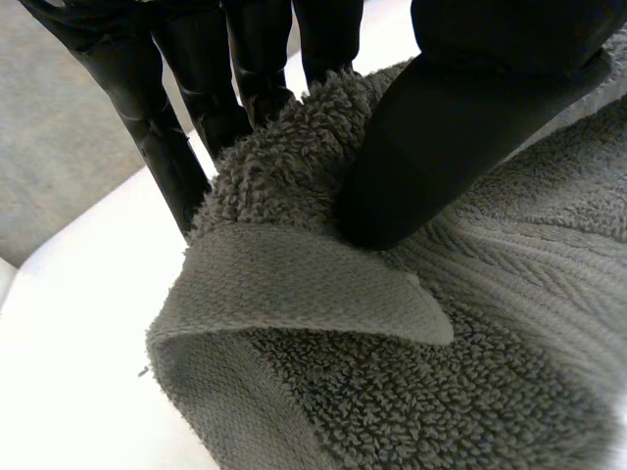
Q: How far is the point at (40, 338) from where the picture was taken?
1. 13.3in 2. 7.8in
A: 1
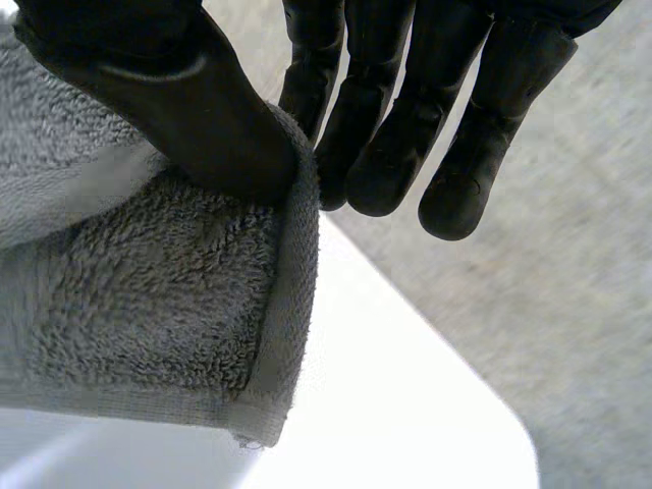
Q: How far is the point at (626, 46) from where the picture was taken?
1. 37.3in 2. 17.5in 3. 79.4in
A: 2
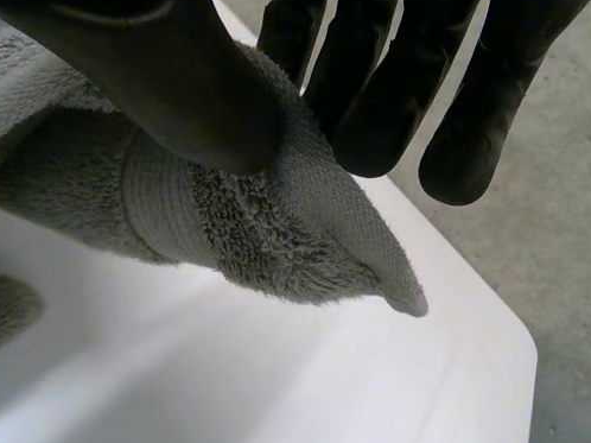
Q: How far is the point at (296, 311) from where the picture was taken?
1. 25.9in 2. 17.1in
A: 2
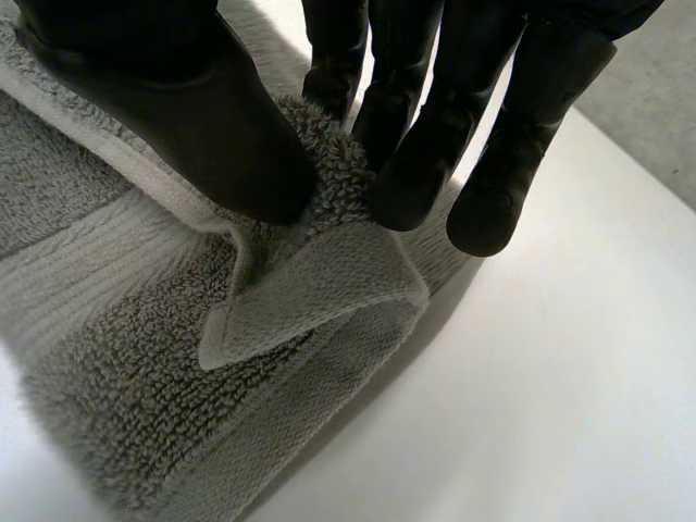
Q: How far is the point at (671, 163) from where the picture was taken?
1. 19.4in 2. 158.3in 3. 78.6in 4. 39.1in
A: 1
